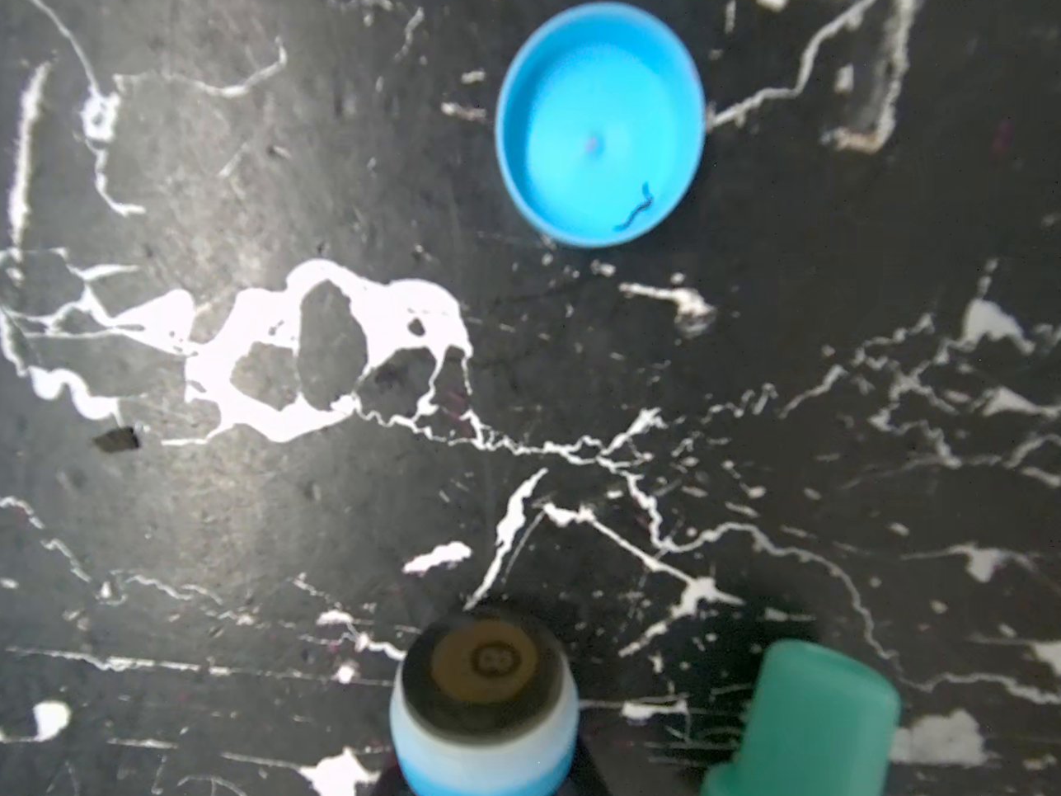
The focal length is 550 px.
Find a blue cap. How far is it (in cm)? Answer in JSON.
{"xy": [600, 124], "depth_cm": 7.5}
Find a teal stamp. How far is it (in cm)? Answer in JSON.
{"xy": [802, 776], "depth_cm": 7.8}
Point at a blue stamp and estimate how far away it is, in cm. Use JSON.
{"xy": [484, 732], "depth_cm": 7.0}
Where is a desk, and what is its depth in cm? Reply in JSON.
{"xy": [65, 536], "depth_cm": 9.0}
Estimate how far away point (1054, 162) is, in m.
0.078
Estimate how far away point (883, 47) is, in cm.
7.6
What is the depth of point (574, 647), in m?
0.093
